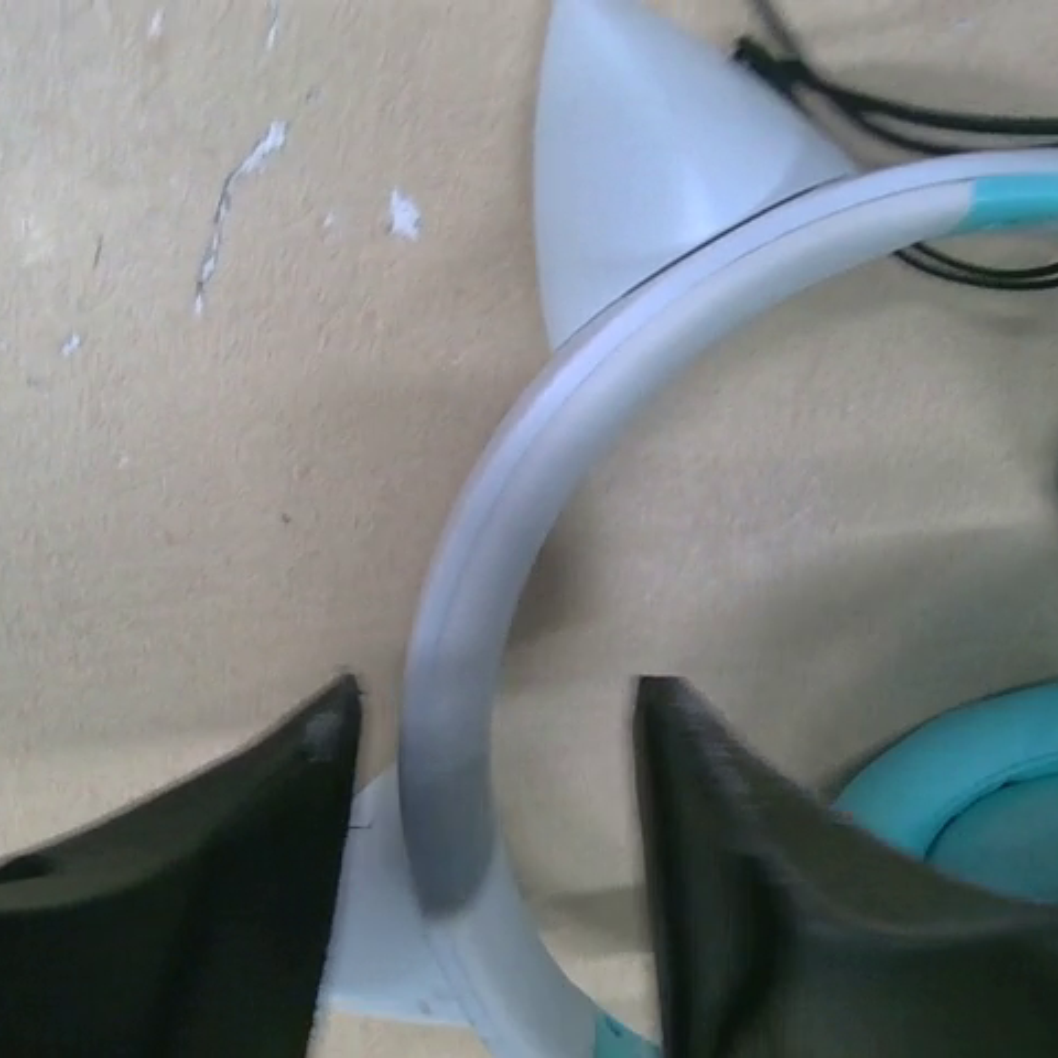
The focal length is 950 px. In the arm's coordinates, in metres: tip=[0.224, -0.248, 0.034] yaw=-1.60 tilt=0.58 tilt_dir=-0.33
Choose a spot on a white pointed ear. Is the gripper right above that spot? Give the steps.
White pointed ear: at (673, 144)
Going straight down, the gripper lands at: (499, 641)
Offset right in the picture ≈ 0.021 m
Offset up in the picture ≈ 0.081 m
Picture right, in the arm's axes = (cos(yaw), sin(yaw)) = (cos(-1.60), sin(-1.60)) = (-0.029, -1.000)
Picture up, in the arm's axes = (-sin(yaw), cos(yaw)) = (1.000, -0.029)
Move = offset right × picture right + offset up × picture up = 0.021 × (-0.029, -1.000) + 0.081 × (1.000, -0.029) = (0.080, -0.023) m
Goal = tip + move = (0.224, -0.248) + (0.080, -0.023) = (0.304, -0.271) m
Length of the move = √(0.080² + (-0.023)²) = 0.083 m
Lined up (within 0.02 m)? 0.083 ≥ 0.02, so no
